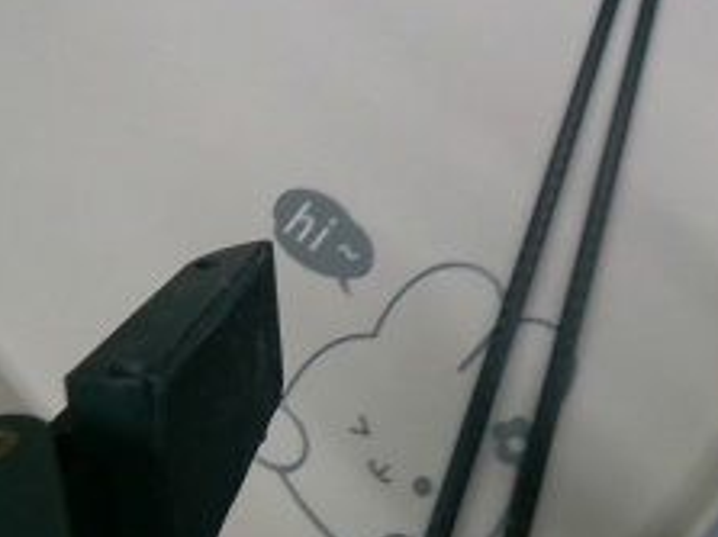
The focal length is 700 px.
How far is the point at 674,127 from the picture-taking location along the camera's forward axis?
0.18m

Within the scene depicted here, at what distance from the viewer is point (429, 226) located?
18.1 centimetres

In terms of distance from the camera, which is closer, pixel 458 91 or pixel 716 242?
pixel 716 242

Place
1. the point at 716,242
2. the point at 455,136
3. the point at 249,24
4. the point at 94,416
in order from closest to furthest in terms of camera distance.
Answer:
the point at 94,416
the point at 716,242
the point at 455,136
the point at 249,24

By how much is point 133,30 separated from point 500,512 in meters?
0.17

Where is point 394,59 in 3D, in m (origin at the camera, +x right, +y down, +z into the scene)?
(0.011, -0.060, 0.199)

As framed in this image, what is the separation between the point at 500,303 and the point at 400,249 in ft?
0.10

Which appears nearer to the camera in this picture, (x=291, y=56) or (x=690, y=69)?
(x=690, y=69)

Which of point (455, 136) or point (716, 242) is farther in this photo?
point (455, 136)

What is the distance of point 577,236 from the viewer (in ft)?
0.56

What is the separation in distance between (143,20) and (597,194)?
5.73 inches

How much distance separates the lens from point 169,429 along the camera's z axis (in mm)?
71

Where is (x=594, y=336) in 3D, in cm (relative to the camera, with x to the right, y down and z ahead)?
(5.7, 1.6, 16.3)

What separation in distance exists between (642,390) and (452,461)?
4.7 centimetres

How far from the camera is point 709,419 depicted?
15.2 centimetres

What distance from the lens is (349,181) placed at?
189 millimetres

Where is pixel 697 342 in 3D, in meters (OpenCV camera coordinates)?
(0.080, 0.018, 0.157)

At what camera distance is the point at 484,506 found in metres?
0.16

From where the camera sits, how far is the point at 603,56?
7.35 inches

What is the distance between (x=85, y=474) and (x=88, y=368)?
10 millimetres

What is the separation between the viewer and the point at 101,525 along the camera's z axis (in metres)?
0.07

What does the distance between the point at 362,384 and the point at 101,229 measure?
8.4 centimetres

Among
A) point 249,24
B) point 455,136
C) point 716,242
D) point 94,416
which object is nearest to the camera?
point 94,416
